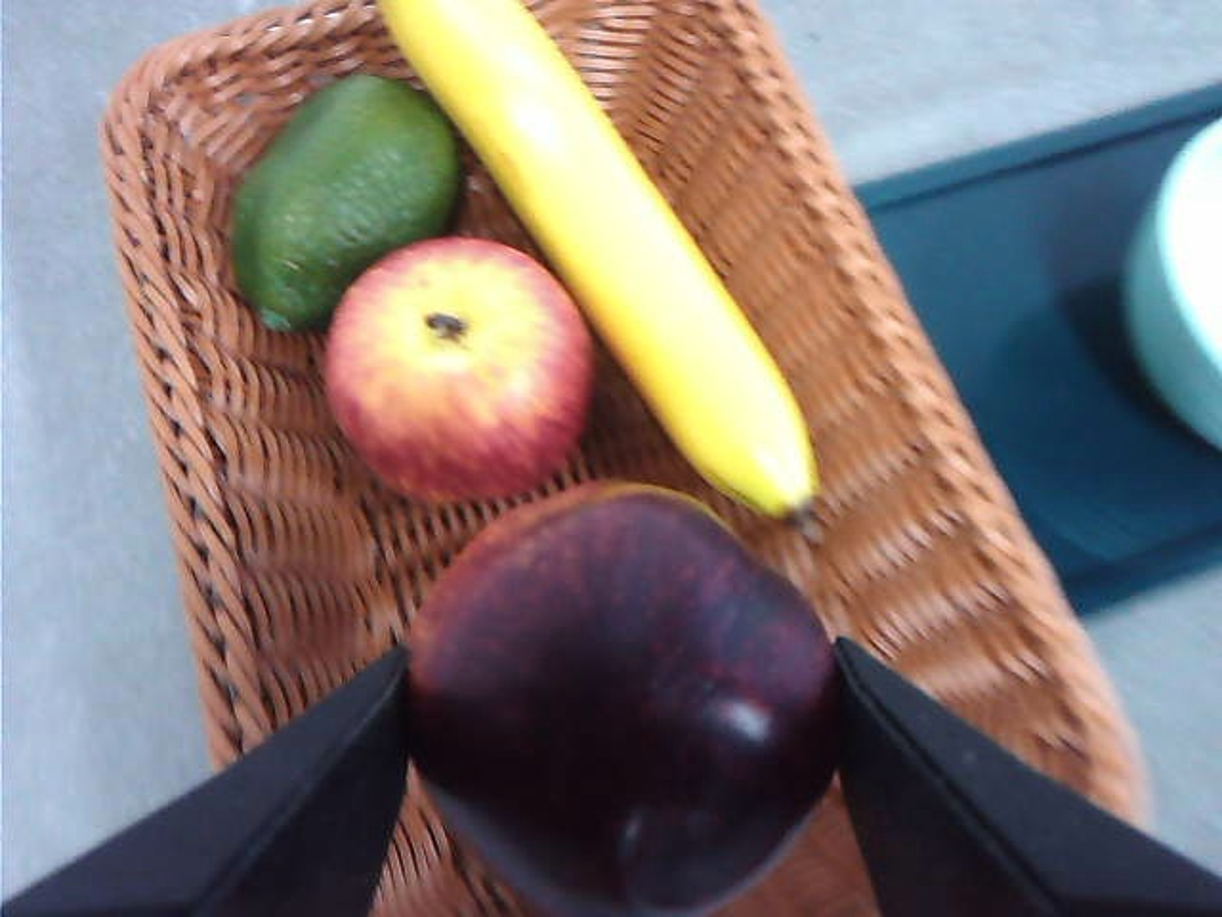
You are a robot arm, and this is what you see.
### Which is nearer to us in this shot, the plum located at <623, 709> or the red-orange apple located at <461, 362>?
plum

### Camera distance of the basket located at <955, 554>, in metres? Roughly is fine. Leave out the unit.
0.22

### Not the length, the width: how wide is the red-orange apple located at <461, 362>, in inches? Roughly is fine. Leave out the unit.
3

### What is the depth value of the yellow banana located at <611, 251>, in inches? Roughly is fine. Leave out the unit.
10

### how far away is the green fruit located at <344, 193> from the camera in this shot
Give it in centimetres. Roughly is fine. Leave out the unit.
24

